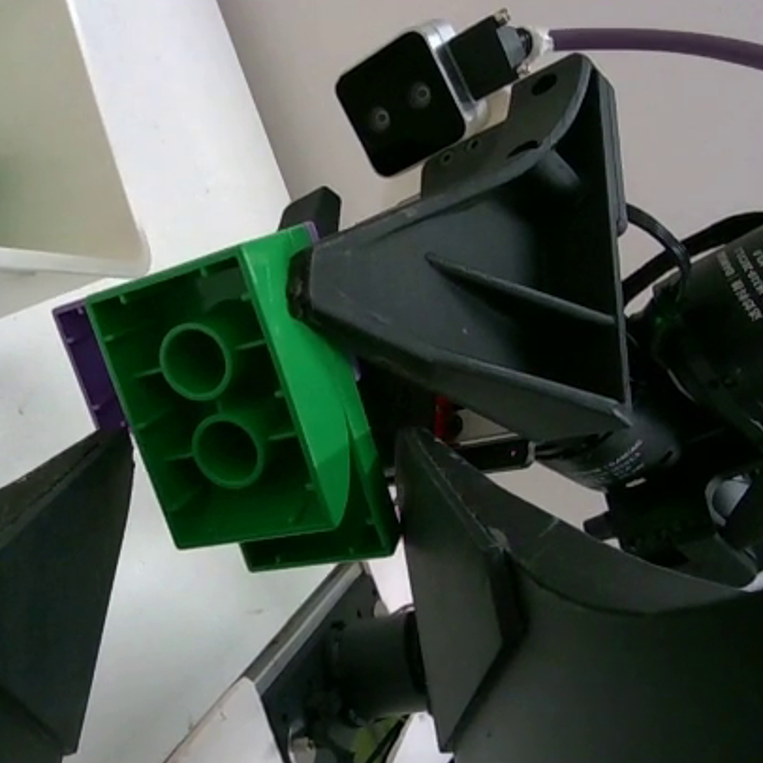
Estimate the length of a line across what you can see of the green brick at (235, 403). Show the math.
Real size ≈ 4.1 cm
Opposite edges: (136, 437), (348, 366)
Size in the image = √((348 − 136)² + (437 − 366)²) = 224 px
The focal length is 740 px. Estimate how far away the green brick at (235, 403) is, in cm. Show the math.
Distance from the camera = focal length × real size ÷ size in the image = 740 × 4.1 ÷ 224 = 13.5 cm
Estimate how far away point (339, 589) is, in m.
0.530
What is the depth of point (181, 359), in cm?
13.0
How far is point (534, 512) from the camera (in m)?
0.099
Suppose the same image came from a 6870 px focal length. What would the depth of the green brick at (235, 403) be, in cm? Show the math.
Distance from the camera = focal length × real size ÷ size in the image = 6870 × 4.1 ÷ 224 = 125.7 cm
